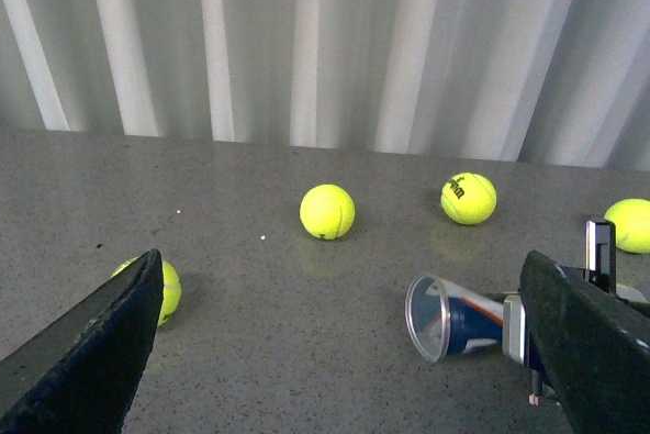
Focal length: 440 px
I need the approach-axis distance from the fingertips to the tennis can seen at [459, 315]. (in centimeters)
Estimated 17.1 centimeters.

Operator question: how far should I jog the arm left/right and up/down to center on the tennis can seen at [459, 315] (centimeters)?
About 12.2 centimeters to the right and 20.4 centimeters down.

